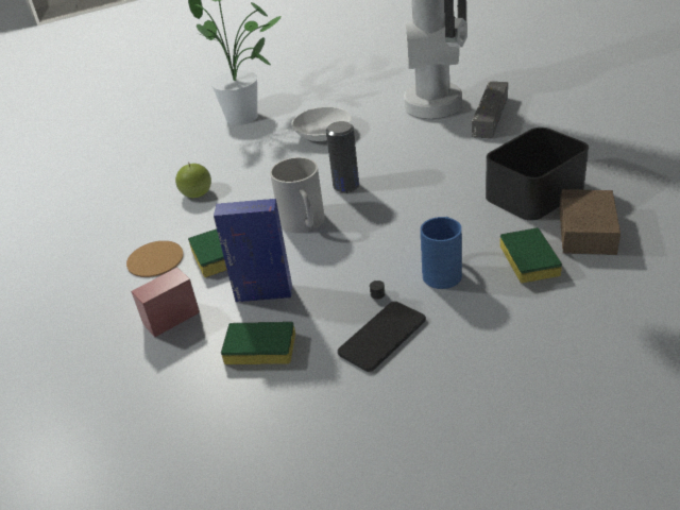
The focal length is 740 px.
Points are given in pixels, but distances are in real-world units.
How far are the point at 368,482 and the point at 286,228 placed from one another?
57.0 centimetres

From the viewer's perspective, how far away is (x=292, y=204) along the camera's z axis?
1.315 metres

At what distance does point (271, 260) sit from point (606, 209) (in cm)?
56.7

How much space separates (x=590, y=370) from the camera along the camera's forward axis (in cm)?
102.2

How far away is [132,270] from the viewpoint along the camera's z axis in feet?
4.297

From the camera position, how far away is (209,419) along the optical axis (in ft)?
3.359

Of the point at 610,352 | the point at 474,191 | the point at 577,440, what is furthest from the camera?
the point at 474,191

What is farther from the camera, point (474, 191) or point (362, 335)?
point (474, 191)

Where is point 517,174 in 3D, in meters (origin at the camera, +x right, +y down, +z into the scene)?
(0.308, -0.139, 1.273)

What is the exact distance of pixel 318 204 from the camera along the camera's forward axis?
133.9 cm

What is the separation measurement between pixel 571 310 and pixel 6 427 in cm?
84.6

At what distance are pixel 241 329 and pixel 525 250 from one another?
1.564 feet

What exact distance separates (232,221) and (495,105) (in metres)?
0.734

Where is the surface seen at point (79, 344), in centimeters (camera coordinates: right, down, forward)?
(-41.7, 14.3, 117.4)

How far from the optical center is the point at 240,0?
243.4 centimetres

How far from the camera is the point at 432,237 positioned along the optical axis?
3.937 feet

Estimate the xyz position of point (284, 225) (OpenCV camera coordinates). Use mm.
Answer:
(-103, -54, 1359)

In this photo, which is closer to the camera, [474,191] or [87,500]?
[87,500]

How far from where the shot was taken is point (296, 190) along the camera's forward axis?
129.7 cm

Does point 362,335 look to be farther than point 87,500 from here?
Yes

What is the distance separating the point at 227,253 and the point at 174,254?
21.9 centimetres

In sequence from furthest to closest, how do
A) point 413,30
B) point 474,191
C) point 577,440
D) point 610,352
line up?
point 413,30, point 474,191, point 610,352, point 577,440

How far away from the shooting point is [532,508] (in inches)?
34.04
